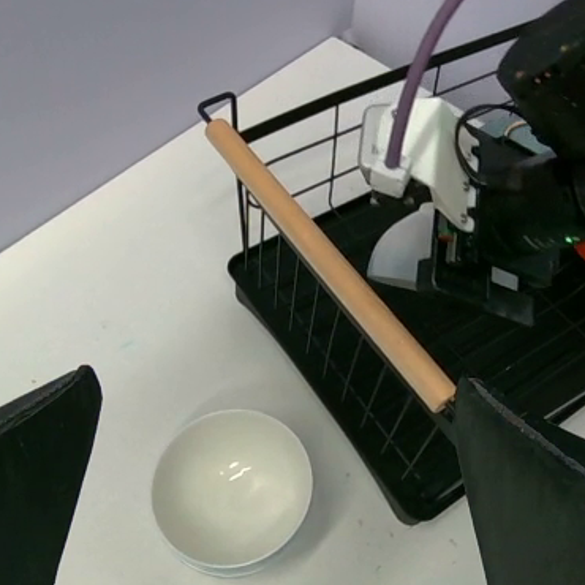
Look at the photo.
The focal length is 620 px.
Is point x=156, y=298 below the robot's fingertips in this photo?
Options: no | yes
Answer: no
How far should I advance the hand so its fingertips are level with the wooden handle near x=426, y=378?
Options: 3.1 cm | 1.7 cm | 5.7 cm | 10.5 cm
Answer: 10.5 cm
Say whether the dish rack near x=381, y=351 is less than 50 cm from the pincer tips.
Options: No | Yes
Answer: Yes
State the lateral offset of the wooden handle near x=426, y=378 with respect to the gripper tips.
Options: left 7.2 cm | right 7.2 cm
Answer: right 7.2 cm
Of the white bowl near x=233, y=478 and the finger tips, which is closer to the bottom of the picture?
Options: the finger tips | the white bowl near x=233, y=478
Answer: the white bowl near x=233, y=478
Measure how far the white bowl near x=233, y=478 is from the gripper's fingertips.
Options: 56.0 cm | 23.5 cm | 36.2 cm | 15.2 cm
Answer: 36.2 cm
